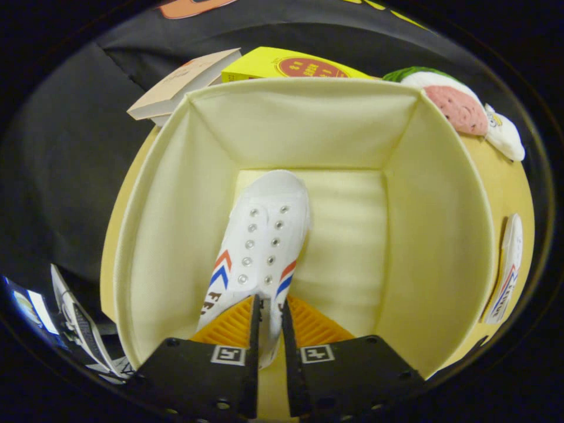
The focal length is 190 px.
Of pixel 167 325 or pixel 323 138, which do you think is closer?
pixel 167 325

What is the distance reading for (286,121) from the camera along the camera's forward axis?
0.481 ft

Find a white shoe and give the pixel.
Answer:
[259, 235]

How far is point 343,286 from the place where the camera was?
0.186m

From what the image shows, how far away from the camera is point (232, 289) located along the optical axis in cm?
13.2

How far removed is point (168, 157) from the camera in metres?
0.115

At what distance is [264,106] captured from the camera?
5.04 inches

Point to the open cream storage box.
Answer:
[168, 235]

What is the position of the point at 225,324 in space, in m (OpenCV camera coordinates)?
(-0.032, 0.073, 0.086)

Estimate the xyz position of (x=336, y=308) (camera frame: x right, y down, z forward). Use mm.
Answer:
(62, 122, 178)

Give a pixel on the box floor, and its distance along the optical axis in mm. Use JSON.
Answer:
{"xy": [344, 235], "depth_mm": 208}

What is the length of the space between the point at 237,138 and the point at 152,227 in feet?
0.406

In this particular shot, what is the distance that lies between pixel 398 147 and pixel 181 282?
25.2 centimetres

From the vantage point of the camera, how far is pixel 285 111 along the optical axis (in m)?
0.134

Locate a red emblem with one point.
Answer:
(291, 64)

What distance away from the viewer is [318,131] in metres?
0.157

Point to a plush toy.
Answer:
[462,108]

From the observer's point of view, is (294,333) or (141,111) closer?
(294,333)

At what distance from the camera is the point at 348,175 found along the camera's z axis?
232 millimetres

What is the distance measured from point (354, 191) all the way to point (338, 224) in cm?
5.3

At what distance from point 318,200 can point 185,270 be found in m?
0.168

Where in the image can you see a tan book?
[180, 82]

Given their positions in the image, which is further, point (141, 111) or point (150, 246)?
point (141, 111)
